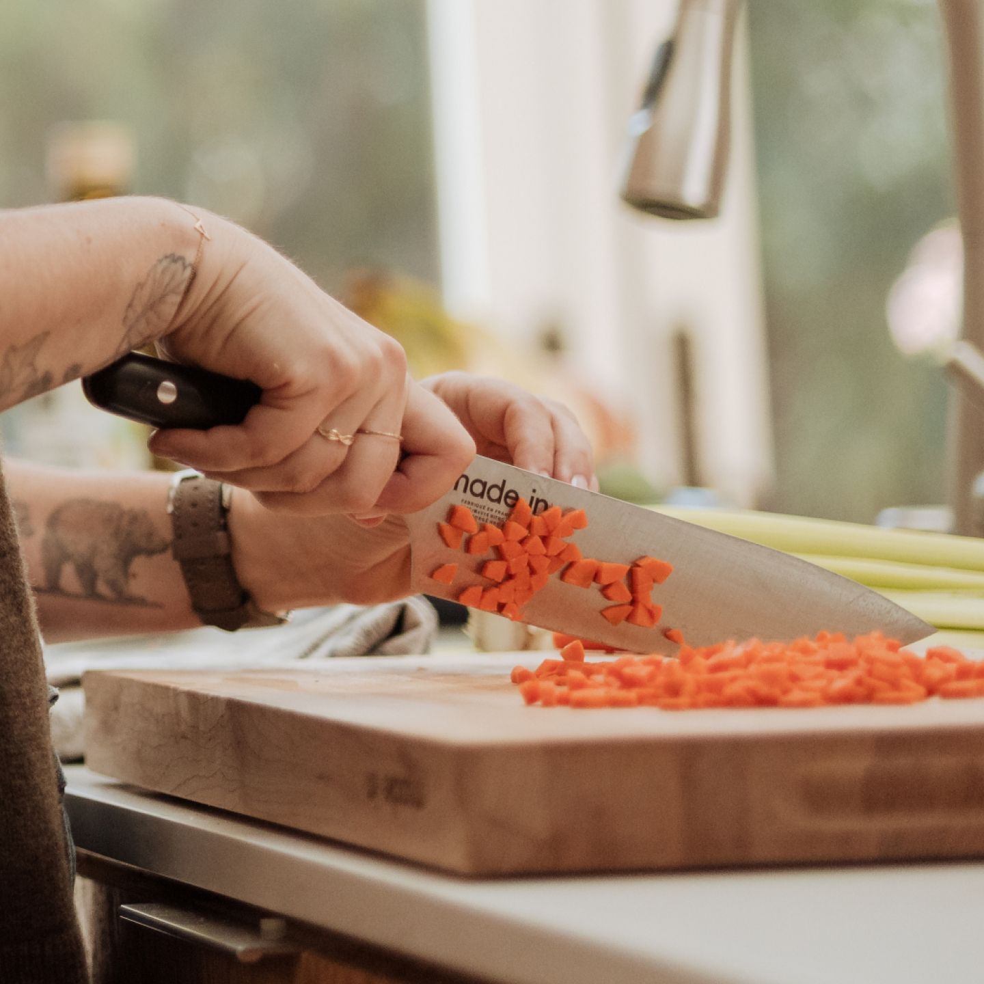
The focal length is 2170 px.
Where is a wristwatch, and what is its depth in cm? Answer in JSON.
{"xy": [210, 555], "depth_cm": 91.8}
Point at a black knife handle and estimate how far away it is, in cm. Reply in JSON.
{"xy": [170, 393], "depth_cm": 72.3}
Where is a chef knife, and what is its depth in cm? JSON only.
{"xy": [614, 536], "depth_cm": 82.3}
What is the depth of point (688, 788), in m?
0.642
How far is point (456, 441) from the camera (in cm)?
77.7
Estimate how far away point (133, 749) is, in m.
0.790
